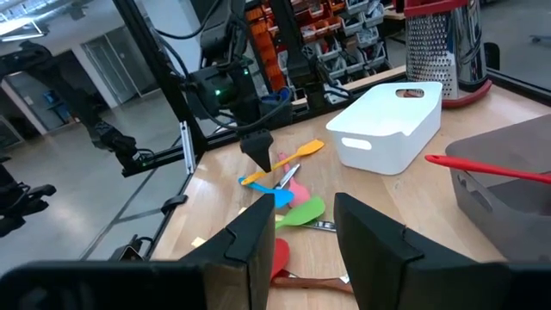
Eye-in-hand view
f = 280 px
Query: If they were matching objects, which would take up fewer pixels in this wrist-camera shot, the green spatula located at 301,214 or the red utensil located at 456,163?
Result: the green spatula
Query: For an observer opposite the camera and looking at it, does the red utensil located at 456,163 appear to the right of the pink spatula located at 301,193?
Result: no
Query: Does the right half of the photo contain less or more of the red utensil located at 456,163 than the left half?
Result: more
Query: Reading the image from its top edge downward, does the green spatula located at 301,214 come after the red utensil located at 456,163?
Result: yes
